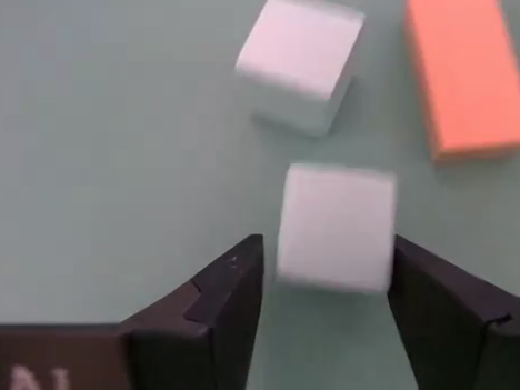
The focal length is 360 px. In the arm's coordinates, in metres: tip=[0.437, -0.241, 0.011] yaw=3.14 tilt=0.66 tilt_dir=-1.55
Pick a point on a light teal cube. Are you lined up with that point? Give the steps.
Light teal cube: pixel (337, 226)
Where the gripper would land if it went straight down: (322, 256)
Offset right in the image ≈ 0.003 m
Offset up in the image ≈ 0.006 m
Image right, in the arm's axes = (cos(yaw), sin(yaw)) = (cos(3.14), sin(3.14)) = (-1.000, 0.002)
Image up, in the arm's axes = (-sin(yaw), cos(yaw)) = (-0.002, -1.000)
Move = offset right * image right + offset up * image up = 0.003 * (-1.000, 0.002) + 0.006 * (-0.002, -1.000) = (-0.003, -0.006) m
Target = tip + move = (0.437, -0.241) + (-0.003, -0.006) = (0.434, -0.247) m
Distance to move = sqrt((-0.003)^2 + (-0.006)^2) = 0.007 m
Lined up (within 0.02 m)? 0.007 < 0.02, so yes
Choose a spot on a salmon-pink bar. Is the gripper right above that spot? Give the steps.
Salmon-pink bar: pixel (469, 67)
Where the gripper would land if it went straight down: (322, 256)
Offset right in the image ≈ 0.050 m
Offset up in the image ≈ 0.061 m
Image right, in the arm's axes = (cos(yaw), sin(yaw)) = (cos(3.14), sin(3.14)) = (-1.000, 0.002)
Image up, in the arm's axes = (-sin(yaw), cos(yaw)) = (-0.002, -1.000)
Move = offset right * image right + offset up * image up = 0.050 * (-1.000, 0.002) + 0.061 * (-0.002, -1.000) = (-0.050, -0.061) m
Target = tip + move = (0.437, -0.241) + (-0.050, -0.061) = (0.387, -0.302) m
Distance to move = sqrt((-0.050)^2 + (-0.061)^2) = 0.079 m
Lined up (within 0.02 m)? 0.079 >= 0.02, so no
